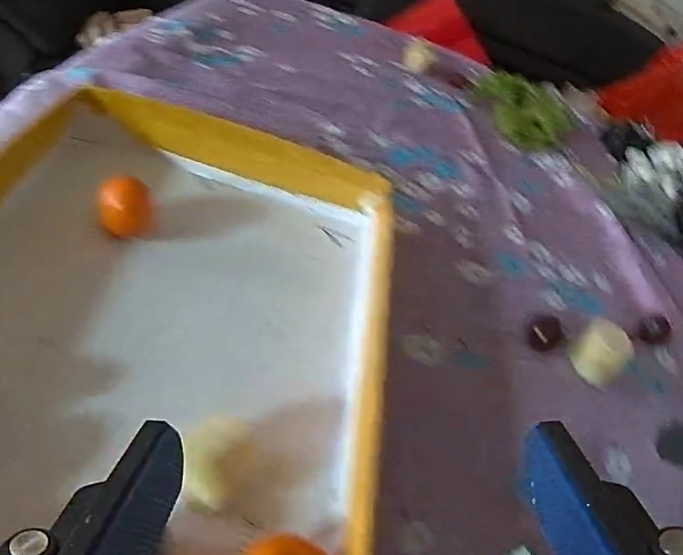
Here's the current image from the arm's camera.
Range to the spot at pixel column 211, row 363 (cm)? 26.6 cm
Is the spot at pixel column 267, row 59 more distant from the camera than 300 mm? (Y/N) Y
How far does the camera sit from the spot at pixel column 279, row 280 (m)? 0.323 m
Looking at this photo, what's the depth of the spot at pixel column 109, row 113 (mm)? 348 mm
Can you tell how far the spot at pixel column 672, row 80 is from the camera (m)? 1.110 m
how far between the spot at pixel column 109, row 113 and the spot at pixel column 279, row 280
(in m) 0.169 m
